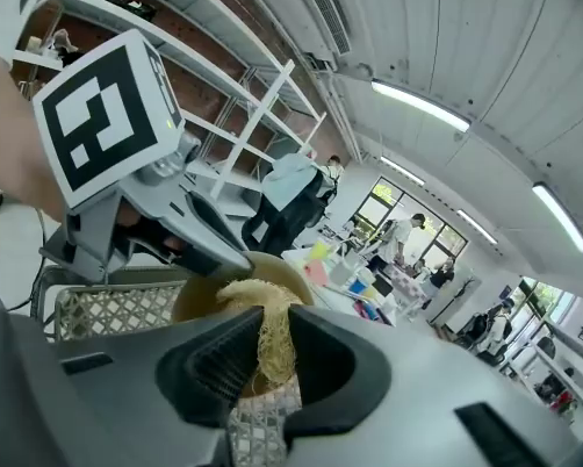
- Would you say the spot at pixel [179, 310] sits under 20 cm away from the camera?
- yes
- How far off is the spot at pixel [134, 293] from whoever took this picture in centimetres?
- I'd say 32.1 cm.
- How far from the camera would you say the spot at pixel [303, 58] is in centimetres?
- The spot at pixel [303, 58] sits about 177.9 cm away.
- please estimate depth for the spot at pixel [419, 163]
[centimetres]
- It's 302.8 cm away.
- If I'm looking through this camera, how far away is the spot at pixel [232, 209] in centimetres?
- Close to 224.8 cm.
